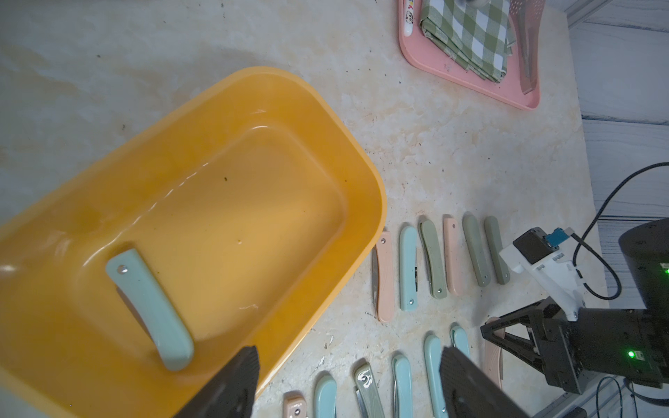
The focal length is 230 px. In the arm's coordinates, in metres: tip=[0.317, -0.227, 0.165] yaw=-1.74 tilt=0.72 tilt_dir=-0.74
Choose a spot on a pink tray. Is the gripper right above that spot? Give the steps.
Pink tray: pixel (423, 55)
Going straight down, the gripper lands at: (275, 291)
Gap right in the picture ≈ 0.198 m
Gap up in the picture ≈ 0.295 m
Picture right, in the arm's axes = (cos(yaw), sin(yaw)) = (cos(-1.74), sin(-1.74)) = (-0.168, -0.986)
Picture up, in the arm's axes = (-sin(yaw), cos(yaw)) = (0.986, -0.168)
Move = gap right × picture right + gap up × picture up = 0.198 × (-0.168, -0.986) + 0.295 × (0.986, -0.168) = (0.258, -0.245) m
New position = tip + move = (0.317, -0.227) + (0.258, -0.245) = (0.575, -0.472) m
Length of the move = √(0.258² + (-0.245)²) = 0.356 m
Lined up (within 0.02 m)? 0.356 ≥ 0.02, so no
